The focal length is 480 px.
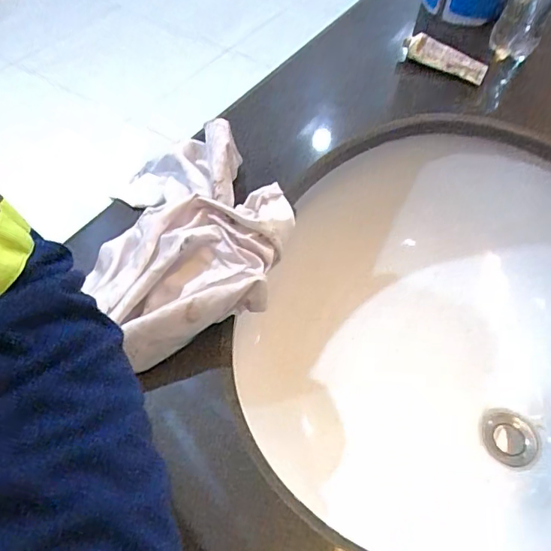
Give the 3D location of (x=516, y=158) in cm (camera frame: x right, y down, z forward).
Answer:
(27.0, -13.2, 54.4)

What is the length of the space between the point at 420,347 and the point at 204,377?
317mm

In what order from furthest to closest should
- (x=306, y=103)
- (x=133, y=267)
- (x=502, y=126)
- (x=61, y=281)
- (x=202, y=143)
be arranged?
(x=306, y=103), (x=502, y=126), (x=202, y=143), (x=133, y=267), (x=61, y=281)

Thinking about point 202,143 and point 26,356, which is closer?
point 26,356

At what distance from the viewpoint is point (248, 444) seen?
0.305 meters

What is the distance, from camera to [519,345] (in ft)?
1.759

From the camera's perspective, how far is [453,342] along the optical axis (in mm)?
554

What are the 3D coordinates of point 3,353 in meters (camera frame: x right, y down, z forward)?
(-0.094, 0.027, 0.167)

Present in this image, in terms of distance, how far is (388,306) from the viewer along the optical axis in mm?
578

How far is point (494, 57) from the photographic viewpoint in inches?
23.47

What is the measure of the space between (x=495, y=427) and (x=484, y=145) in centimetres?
31.0

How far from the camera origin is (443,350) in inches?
21.86

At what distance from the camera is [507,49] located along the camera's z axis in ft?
1.930

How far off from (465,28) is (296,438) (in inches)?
21.43

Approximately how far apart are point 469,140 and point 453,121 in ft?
0.124

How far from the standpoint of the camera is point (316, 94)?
900mm

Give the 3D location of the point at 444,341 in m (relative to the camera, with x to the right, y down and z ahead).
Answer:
(0.195, 0.076, 0.557)

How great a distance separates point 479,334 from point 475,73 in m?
0.300

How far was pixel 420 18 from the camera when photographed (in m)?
0.682

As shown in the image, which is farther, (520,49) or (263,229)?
(520,49)

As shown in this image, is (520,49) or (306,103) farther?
(306,103)

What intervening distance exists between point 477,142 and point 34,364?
1.684 ft

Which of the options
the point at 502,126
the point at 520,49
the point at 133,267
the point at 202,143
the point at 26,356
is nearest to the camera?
the point at 26,356
